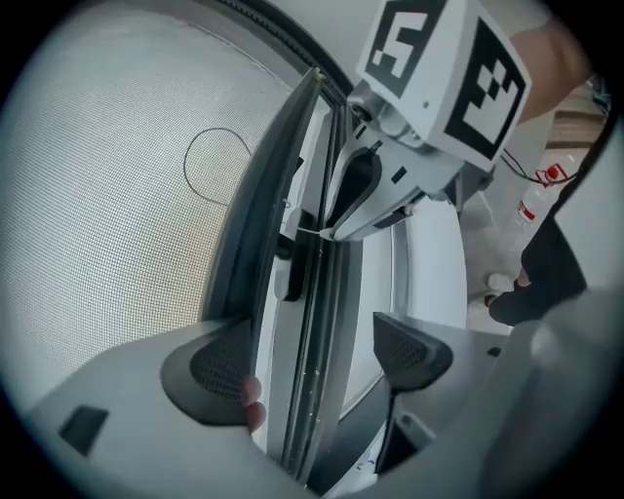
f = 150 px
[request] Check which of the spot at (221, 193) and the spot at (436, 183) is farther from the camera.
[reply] spot at (221, 193)
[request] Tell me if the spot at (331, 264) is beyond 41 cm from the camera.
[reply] No.
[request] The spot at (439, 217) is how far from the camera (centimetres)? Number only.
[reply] 67.7
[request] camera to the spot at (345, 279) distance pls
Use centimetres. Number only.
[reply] 16.4
